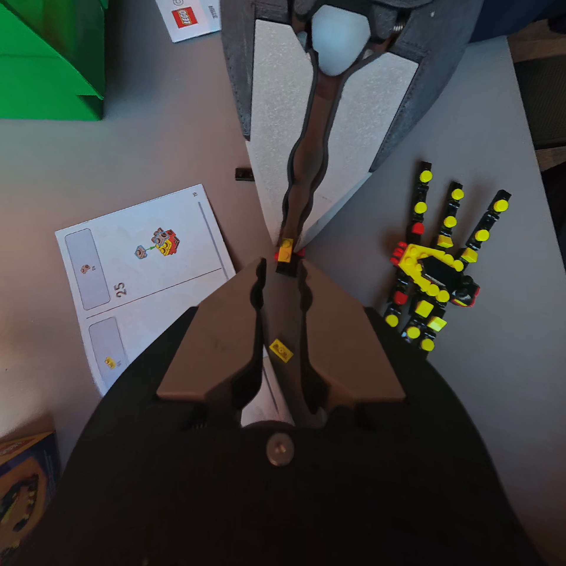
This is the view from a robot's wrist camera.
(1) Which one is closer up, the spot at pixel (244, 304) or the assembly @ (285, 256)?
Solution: The spot at pixel (244, 304).
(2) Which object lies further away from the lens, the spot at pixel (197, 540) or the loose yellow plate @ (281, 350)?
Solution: The loose yellow plate @ (281, 350).
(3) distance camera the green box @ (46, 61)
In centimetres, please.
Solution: Around 12.0 centimetres.
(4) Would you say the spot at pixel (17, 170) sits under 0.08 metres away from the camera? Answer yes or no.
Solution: No.
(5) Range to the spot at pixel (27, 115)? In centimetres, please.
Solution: Around 15.9 centimetres.
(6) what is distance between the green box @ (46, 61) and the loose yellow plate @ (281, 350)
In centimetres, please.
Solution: Around 20.3 centimetres.
